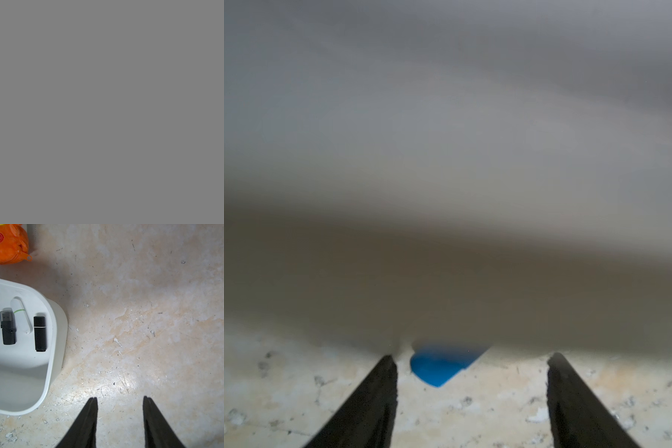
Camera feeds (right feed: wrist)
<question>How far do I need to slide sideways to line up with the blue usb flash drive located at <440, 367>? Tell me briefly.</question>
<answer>About 1.7 cm left.</answer>
